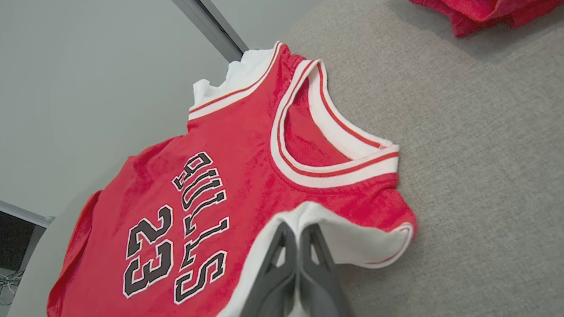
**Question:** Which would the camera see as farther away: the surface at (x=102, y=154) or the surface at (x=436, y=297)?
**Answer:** Of the surface at (x=102, y=154) and the surface at (x=436, y=297), the more distant from the viewpoint is the surface at (x=102, y=154).

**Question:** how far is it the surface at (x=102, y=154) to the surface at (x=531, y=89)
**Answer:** Going straight from the surface at (x=102, y=154) to the surface at (x=531, y=89) covers 110.1 cm.

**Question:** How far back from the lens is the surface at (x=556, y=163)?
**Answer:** In this image, the depth of the surface at (x=556, y=163) is roughly 14.8 cm.

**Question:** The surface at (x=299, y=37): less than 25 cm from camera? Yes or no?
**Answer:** No

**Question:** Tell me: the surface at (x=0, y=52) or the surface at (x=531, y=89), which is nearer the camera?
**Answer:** Comparing the surface at (x=0, y=52) with the surface at (x=531, y=89), the nearer to the camera is the surface at (x=531, y=89).

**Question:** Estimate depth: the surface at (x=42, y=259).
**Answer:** Along the camera's viewing axis, the surface at (x=42, y=259) is 54.6 cm out.

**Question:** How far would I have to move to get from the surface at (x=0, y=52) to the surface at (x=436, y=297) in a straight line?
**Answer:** As the crow flies, the surface at (x=0, y=52) to the surface at (x=436, y=297) is 101.5 cm.

